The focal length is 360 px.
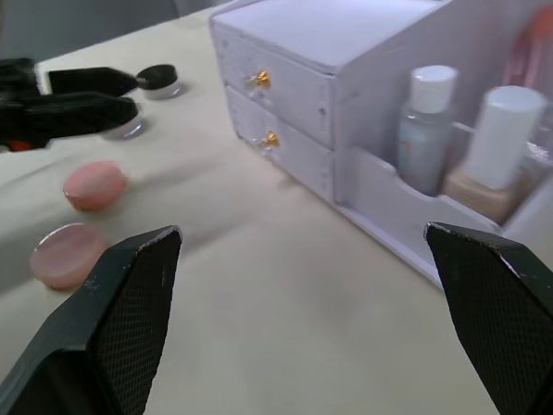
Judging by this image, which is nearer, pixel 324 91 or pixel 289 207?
pixel 324 91

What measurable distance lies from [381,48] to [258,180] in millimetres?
155

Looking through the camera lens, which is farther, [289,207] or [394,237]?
[289,207]

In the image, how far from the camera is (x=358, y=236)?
0.270m

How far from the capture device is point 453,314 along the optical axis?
91mm

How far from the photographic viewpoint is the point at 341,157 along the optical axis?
0.820 feet

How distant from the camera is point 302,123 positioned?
10.34 inches

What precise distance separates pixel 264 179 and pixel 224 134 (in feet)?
0.303

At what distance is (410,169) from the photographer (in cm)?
23.2

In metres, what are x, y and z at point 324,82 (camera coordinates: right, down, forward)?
(0.029, -0.075, 0.219)

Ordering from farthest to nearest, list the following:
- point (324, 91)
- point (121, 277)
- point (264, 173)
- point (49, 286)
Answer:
1. point (264, 173)
2. point (49, 286)
3. point (324, 91)
4. point (121, 277)

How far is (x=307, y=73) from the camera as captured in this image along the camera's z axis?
229mm

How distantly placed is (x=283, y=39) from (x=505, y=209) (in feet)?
0.567

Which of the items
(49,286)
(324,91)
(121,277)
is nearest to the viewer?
(121,277)

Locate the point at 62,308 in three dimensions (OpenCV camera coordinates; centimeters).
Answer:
(-3.6, 1.7, 6.1)

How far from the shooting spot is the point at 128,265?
0.227ft

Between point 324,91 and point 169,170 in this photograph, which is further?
point 169,170

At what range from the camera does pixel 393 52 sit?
0.223m

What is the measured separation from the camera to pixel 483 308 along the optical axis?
7.7 cm

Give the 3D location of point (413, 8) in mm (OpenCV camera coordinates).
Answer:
(96, -140, 255)

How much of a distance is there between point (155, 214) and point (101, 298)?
0.265m

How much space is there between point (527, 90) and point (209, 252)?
216mm

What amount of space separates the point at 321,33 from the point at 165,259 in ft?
0.700
